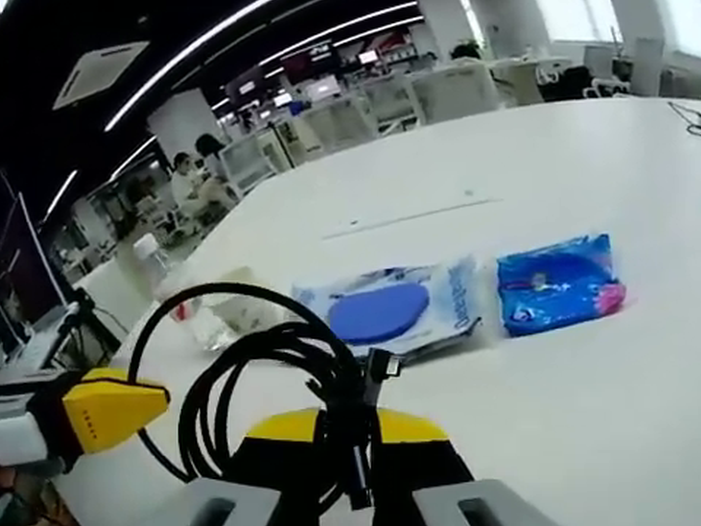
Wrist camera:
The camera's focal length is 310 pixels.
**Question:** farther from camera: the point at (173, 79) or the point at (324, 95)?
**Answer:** The point at (173, 79).

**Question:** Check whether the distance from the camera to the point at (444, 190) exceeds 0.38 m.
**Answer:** Yes.

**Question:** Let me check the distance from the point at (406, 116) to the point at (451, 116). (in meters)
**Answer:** About 1.18 m.

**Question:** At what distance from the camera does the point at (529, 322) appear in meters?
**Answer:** About 0.23 m.

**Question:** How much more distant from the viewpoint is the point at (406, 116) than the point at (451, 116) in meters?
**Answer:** About 1.06 m.

